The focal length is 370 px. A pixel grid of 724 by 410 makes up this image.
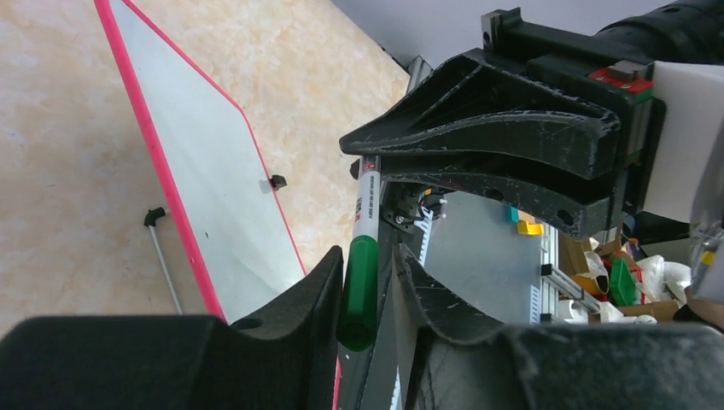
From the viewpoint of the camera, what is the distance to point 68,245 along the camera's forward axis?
0.35 meters

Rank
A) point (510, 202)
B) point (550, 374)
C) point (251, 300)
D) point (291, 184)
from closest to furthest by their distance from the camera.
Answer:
point (550, 374) < point (510, 202) < point (251, 300) < point (291, 184)

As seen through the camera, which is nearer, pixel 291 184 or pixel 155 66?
pixel 155 66

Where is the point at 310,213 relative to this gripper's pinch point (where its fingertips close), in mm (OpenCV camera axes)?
(-83, -8, 384)

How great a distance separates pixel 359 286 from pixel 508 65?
0.12 m

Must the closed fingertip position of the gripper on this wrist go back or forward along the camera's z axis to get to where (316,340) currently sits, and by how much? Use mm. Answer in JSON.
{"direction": "back", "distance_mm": 74}

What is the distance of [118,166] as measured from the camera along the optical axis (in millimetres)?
394

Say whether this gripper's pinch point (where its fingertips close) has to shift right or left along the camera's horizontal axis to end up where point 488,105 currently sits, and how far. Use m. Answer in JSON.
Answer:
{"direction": "right", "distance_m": 0.057}

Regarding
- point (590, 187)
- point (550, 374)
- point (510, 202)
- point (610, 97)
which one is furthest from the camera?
point (510, 202)

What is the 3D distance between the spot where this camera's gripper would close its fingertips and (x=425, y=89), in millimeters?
96

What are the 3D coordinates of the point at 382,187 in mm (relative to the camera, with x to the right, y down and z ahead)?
(26, -30, 646)

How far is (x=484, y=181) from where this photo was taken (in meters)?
0.17

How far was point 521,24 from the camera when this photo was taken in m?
0.17

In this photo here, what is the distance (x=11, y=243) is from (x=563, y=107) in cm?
43.9

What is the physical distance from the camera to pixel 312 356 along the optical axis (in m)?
0.07

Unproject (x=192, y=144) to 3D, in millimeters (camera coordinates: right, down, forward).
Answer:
(-121, -42, 254)

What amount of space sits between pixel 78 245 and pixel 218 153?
183 mm

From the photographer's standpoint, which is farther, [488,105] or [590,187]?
[488,105]

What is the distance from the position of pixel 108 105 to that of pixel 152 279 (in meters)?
0.20

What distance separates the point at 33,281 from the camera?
32.8cm

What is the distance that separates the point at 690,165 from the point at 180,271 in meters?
0.43

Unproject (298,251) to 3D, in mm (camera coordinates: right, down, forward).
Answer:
(-95, 64, 507)

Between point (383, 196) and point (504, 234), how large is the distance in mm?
355

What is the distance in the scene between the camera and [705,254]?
107mm

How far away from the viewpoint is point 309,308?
8.2cm

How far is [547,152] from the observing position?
0.446 feet
